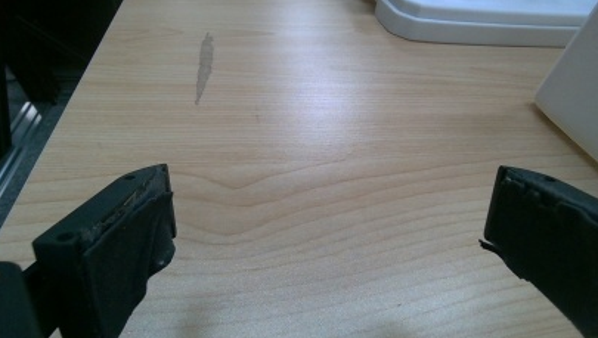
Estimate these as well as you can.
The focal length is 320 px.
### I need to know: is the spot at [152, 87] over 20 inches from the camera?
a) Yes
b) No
b

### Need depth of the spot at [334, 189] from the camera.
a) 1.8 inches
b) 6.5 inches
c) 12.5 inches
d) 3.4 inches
b

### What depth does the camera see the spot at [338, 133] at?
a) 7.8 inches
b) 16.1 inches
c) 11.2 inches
a

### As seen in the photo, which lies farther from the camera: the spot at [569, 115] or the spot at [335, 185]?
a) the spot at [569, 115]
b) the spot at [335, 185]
a

